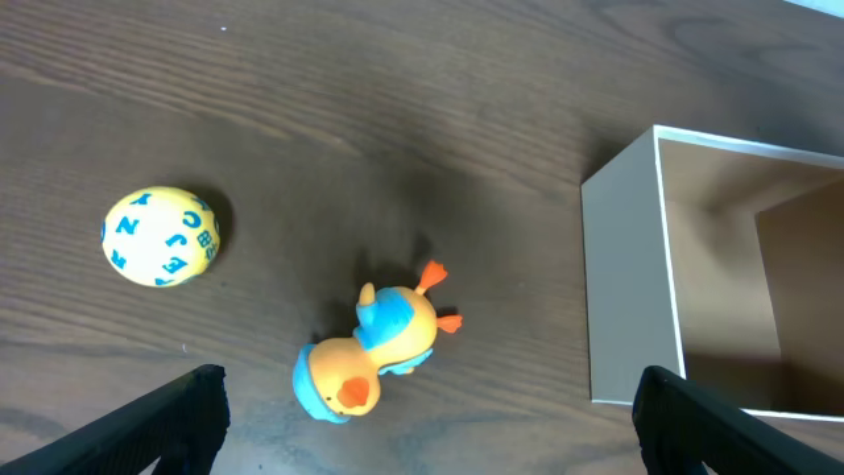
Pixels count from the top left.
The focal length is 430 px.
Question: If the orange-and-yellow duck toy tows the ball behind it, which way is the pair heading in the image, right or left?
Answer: Right.

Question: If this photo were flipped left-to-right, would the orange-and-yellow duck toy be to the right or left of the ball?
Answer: Left.

